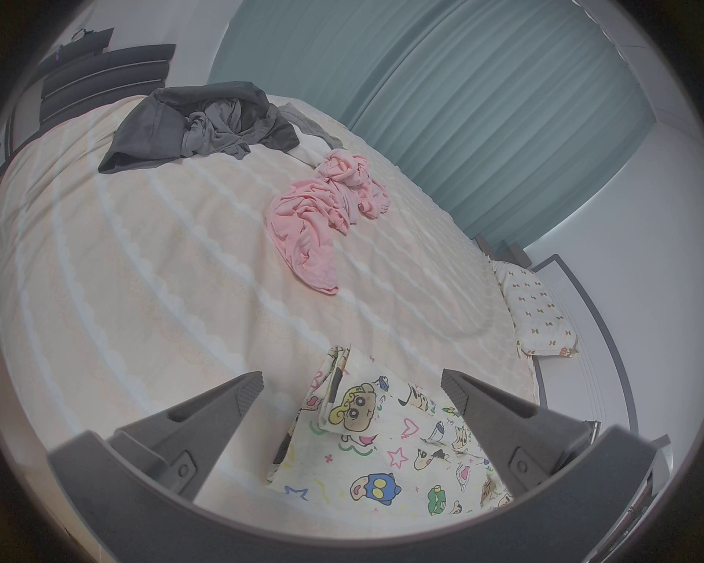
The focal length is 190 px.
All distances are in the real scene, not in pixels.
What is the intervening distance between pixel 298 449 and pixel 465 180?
1.583m

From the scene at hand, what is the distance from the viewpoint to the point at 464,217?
51.43 inches

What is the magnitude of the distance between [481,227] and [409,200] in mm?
1067

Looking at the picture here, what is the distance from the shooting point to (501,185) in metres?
1.052

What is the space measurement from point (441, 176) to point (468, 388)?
58.59 inches

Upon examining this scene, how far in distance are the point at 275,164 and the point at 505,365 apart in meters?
0.831

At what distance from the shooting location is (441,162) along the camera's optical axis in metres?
1.110

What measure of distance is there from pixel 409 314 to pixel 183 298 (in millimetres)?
314

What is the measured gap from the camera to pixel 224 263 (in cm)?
19.0

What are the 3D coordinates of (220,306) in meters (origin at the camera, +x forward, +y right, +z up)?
(0.165, -0.130, -0.024)

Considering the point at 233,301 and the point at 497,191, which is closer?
the point at 233,301

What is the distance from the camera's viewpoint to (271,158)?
356 millimetres

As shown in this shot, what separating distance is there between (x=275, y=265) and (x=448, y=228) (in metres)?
0.901

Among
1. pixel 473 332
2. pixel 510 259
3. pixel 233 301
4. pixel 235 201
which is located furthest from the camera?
pixel 510 259

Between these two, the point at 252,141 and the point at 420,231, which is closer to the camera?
the point at 252,141

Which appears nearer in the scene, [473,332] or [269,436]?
[269,436]

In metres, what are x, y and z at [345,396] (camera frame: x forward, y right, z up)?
(0.152, -0.005, -0.101)

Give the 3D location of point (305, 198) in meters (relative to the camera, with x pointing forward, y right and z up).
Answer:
(0.282, -0.073, 0.132)

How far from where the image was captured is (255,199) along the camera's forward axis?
264 millimetres

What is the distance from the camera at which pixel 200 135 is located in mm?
216

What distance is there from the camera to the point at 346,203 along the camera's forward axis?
0.338 meters

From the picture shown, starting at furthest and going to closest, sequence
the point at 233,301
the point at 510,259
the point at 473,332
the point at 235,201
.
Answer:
1. the point at 510,259
2. the point at 473,332
3. the point at 235,201
4. the point at 233,301

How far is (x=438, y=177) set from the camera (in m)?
1.184
